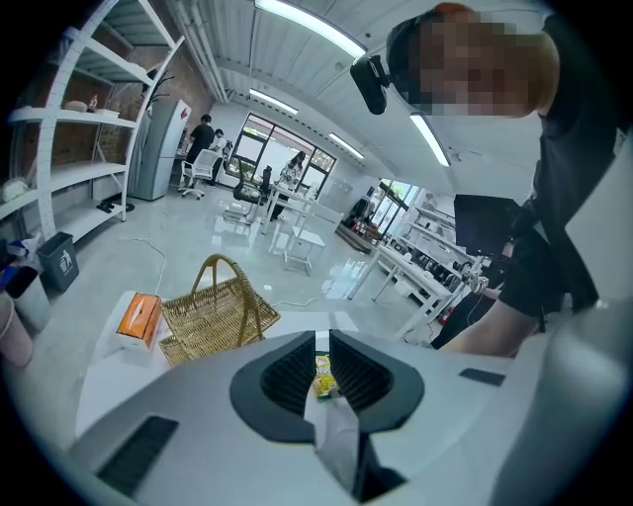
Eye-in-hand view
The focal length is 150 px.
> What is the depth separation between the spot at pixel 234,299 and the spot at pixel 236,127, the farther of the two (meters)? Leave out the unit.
3.01
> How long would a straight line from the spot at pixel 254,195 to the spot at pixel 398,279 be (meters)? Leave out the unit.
3.25
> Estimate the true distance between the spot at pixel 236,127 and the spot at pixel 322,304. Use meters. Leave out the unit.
5.32
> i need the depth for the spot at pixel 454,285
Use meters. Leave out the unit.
2.55
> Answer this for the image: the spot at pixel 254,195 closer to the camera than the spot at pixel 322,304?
No
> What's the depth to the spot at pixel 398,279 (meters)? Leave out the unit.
3.00
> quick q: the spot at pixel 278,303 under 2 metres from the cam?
Yes
